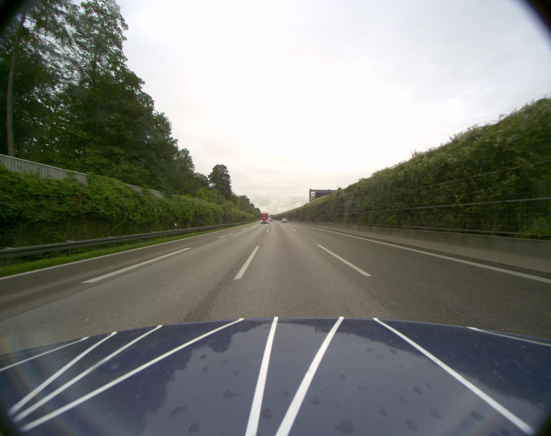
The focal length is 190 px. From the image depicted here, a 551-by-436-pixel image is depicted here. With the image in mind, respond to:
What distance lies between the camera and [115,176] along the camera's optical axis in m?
14.3

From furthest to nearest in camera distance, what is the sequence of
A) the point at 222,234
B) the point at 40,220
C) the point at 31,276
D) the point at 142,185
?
the point at 222,234
the point at 142,185
the point at 40,220
the point at 31,276

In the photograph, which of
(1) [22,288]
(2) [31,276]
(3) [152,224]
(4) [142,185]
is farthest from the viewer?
(3) [152,224]

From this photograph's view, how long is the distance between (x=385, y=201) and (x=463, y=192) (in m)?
5.57

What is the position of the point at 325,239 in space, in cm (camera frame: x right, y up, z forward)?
(360, -144, 1427)

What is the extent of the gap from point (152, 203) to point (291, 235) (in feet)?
40.2

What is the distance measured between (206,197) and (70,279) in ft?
106

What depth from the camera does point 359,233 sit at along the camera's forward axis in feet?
50.5

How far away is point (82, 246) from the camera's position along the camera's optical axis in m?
8.99

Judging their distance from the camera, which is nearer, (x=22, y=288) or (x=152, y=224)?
(x=22, y=288)

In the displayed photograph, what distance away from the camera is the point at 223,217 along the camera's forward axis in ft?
136

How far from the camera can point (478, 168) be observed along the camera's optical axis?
6847mm

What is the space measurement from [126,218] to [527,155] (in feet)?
63.4

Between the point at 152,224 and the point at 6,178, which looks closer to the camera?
the point at 6,178

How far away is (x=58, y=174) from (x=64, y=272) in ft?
21.5

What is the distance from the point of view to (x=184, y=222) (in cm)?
2318

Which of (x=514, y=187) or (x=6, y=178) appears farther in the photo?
(x=6, y=178)

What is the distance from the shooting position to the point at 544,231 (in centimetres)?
487

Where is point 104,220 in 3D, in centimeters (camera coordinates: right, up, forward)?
(-1064, 1, 1193)

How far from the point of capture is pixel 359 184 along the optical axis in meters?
17.5

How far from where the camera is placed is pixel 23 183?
8.05 m

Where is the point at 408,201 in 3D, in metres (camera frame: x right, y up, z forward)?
(7.13, 1.02, 10.46)

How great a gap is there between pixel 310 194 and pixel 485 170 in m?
39.2
